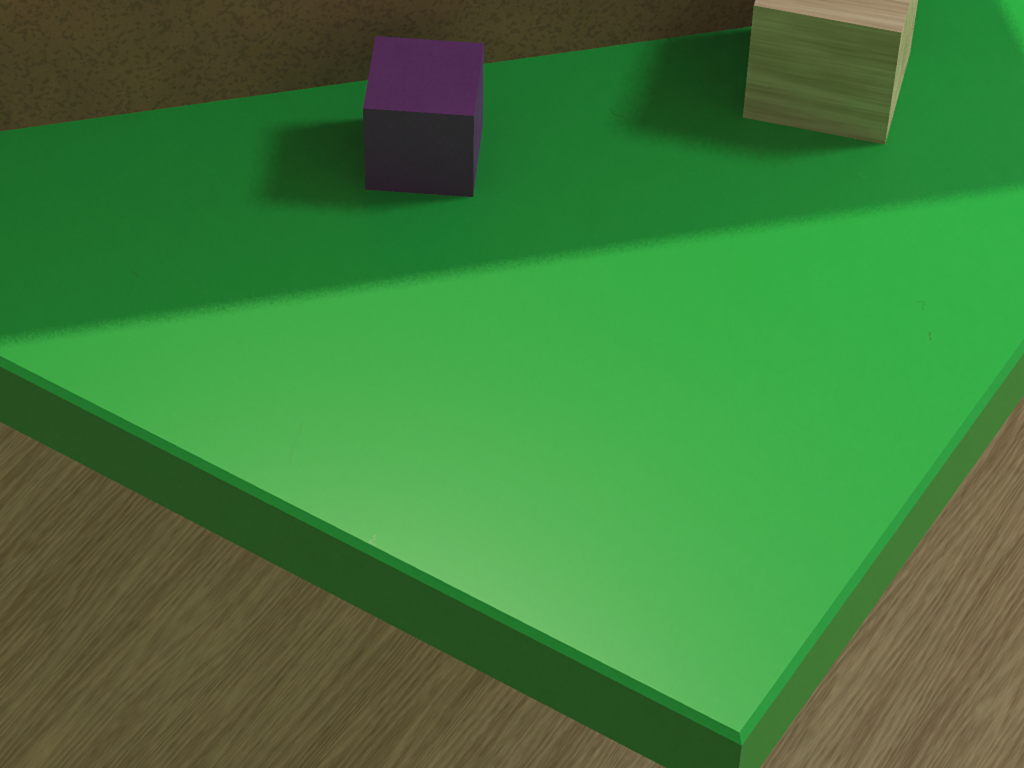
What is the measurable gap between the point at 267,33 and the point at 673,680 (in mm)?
260

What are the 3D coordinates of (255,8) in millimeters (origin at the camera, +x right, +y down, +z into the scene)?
(-79, -115, 901)

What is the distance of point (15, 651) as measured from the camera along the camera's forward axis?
1625 millimetres

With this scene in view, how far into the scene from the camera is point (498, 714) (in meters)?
1.601

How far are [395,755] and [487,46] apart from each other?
71.9 cm

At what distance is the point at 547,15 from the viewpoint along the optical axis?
930 millimetres

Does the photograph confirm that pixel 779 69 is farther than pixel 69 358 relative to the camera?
Yes

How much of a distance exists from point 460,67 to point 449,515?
153 millimetres

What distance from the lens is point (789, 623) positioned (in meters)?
0.785

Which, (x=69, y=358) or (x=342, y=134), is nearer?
(x=69, y=358)

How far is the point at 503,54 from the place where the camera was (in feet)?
3.076

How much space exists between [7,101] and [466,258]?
15.3cm

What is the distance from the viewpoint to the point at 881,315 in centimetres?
86.5

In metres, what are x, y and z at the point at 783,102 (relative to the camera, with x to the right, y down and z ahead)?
(0.085, -0.088, 0.914)

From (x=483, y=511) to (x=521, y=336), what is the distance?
68 millimetres

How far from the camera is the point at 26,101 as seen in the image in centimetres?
90.7

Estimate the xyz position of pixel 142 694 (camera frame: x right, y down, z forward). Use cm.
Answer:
(-20.2, 17.0, 160.7)

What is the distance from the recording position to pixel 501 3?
922 millimetres

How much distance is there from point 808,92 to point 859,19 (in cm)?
3.3

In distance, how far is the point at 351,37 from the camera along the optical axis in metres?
0.918
